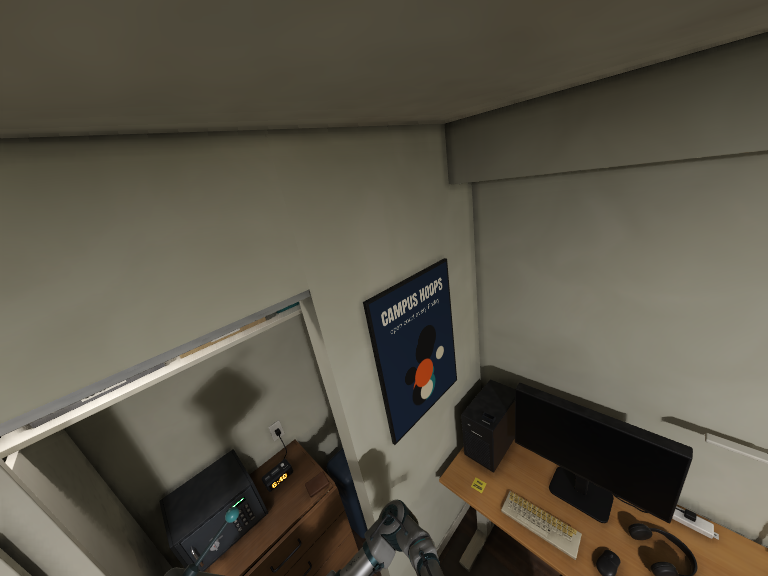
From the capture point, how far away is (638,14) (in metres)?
0.41

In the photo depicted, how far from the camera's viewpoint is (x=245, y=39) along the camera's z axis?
0.29 metres

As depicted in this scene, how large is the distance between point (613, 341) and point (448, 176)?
102.4 centimetres

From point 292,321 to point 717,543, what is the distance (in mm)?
2127

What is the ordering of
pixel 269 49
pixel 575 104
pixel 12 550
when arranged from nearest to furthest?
pixel 269 49
pixel 12 550
pixel 575 104

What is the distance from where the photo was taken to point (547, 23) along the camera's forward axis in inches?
15.05

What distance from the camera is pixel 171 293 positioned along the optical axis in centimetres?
64.1

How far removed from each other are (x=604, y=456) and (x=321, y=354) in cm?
121.3

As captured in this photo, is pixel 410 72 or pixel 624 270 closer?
pixel 410 72

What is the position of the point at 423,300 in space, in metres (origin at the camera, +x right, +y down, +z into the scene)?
(0.176, 0.056, 1.277)

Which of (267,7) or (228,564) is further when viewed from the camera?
(228,564)

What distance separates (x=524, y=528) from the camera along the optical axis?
1302 millimetres

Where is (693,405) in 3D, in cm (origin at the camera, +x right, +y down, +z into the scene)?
(122.8, 46.6, 113.7)

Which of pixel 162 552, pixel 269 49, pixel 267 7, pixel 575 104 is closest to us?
pixel 267 7

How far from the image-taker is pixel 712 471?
1175mm

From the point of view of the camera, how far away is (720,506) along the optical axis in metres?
1.20

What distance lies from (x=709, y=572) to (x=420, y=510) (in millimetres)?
1163

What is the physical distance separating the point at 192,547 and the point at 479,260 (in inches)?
72.47

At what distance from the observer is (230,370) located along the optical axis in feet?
4.88

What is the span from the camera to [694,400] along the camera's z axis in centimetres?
112.9

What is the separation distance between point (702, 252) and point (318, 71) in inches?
51.27

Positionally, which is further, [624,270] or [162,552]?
[162,552]

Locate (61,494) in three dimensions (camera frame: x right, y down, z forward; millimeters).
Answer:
(-974, 624, 866)
